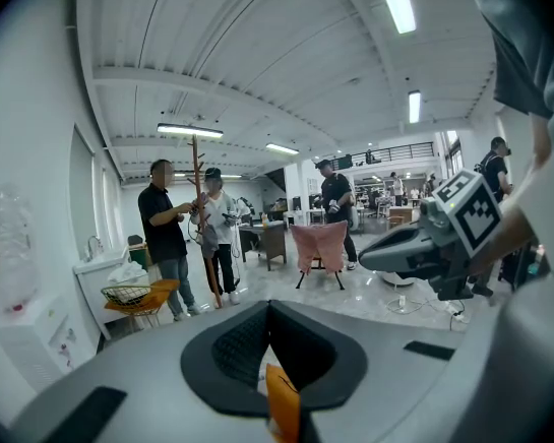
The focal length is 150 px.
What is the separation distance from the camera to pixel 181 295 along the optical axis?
1381 millimetres

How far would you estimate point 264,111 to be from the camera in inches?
93.13

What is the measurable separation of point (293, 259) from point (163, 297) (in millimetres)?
2424

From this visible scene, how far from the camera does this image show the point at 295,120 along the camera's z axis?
296.9 centimetres

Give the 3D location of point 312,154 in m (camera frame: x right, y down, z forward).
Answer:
(1.191, -2.224, 4.879)

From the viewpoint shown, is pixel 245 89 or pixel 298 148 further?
pixel 298 148

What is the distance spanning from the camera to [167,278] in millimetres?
1149

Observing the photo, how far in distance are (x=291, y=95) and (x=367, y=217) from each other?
4.250 meters

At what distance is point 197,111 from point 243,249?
2780mm

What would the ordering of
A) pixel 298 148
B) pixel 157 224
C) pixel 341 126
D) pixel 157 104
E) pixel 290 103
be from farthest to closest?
pixel 298 148
pixel 341 126
pixel 290 103
pixel 157 104
pixel 157 224

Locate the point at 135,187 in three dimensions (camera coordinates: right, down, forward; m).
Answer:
(-4.696, -1.207, 3.951)

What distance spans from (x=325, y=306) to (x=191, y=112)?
140.43 inches

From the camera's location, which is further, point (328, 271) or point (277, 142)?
point (277, 142)

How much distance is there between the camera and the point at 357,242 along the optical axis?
12.215ft

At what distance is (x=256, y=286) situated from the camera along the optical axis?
2068 mm

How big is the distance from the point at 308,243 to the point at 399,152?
15.907 feet

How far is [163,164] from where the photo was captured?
112.1cm

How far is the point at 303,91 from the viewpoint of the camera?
212.4 centimetres

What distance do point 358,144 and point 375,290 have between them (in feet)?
14.115

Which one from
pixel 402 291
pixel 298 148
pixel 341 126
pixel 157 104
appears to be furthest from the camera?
pixel 298 148

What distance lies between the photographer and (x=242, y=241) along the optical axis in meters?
3.042

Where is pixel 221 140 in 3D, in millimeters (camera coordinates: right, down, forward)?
(-1436, -2132, 3632)

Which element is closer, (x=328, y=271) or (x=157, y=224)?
(x=157, y=224)
